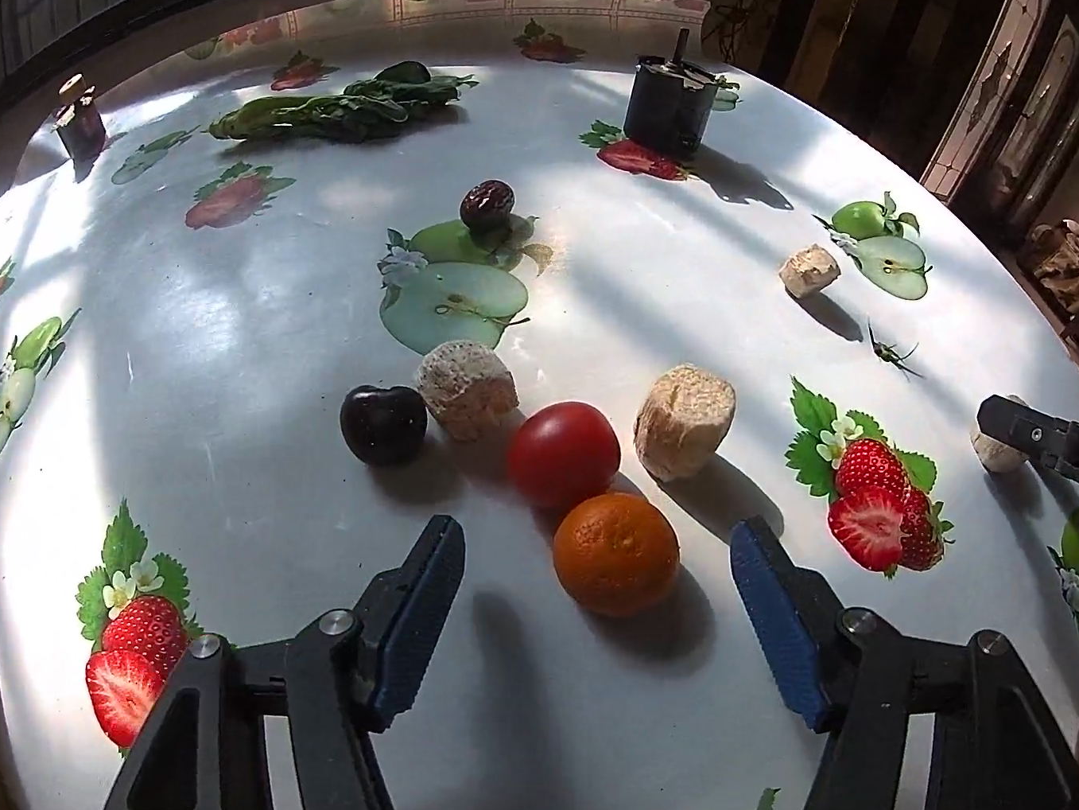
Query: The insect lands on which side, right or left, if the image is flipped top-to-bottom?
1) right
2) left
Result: 1
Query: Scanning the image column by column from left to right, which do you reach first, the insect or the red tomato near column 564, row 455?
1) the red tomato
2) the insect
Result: 1
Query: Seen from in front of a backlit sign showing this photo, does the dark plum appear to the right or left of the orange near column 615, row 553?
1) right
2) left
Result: 2
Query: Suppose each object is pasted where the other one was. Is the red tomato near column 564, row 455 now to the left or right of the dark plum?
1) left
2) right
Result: 1
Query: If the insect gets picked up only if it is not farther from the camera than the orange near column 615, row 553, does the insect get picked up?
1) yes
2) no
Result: 2
